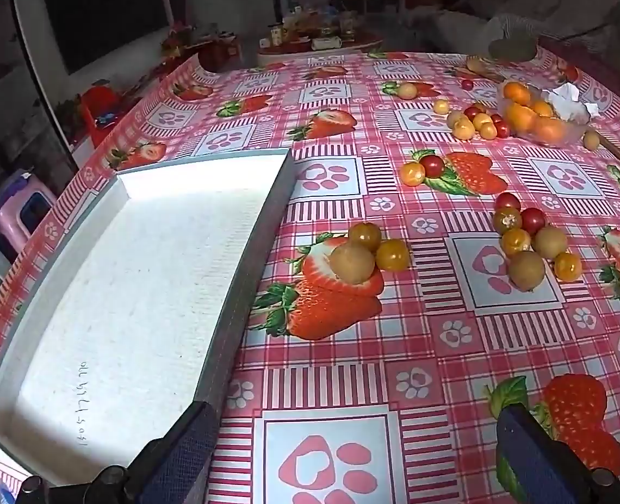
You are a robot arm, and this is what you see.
At what distance from the camera does the white empty tray at x=135, y=305 appear? Answer in centimeters.
22.6 cm
Looking at this photo, would you say the spot at pixel x=363, y=414 is nearer to the camera than the spot at pixel x=115, y=365? Yes or no?
yes
Distance from camera to the spot at pixel x=81, y=280 minus distance to the spot at pixel x=560, y=327: what is it? Answer in centimeters.
9.8 cm
